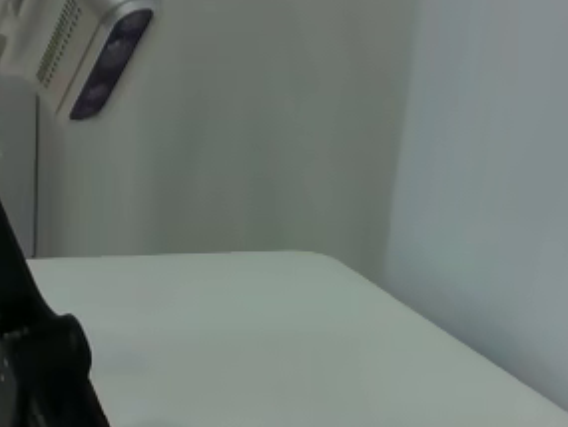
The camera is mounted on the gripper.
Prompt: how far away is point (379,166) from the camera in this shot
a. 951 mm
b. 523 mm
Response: a

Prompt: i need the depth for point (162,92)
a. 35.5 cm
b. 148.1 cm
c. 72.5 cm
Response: b

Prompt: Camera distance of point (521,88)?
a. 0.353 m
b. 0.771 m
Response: b

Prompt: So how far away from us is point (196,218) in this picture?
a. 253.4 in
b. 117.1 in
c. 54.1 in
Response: c

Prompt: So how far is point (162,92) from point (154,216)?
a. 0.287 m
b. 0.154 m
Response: b

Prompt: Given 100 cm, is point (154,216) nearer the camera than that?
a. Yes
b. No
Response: b

